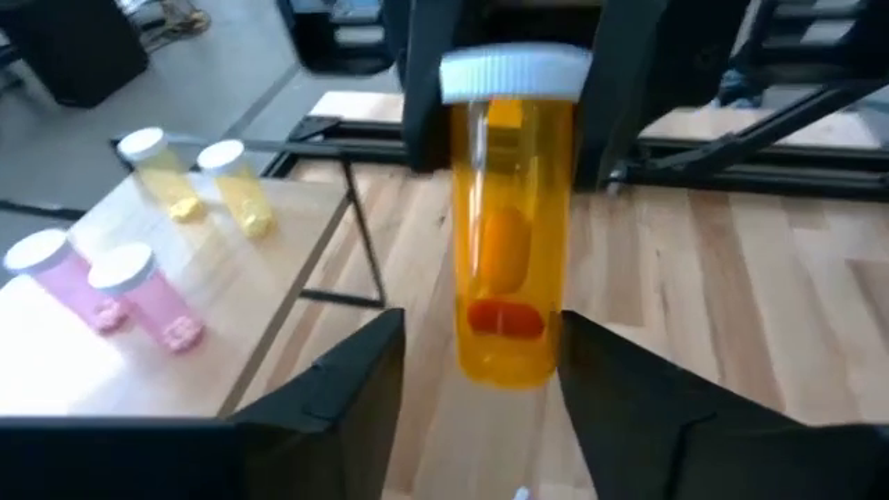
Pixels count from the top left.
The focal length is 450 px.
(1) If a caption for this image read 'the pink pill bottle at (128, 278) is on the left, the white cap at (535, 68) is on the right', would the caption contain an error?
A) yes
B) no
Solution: B
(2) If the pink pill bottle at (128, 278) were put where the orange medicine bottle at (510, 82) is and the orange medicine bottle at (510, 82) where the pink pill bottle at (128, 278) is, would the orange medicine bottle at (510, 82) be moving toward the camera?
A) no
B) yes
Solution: A
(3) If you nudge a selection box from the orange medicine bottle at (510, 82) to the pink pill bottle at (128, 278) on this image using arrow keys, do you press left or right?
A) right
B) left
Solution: B
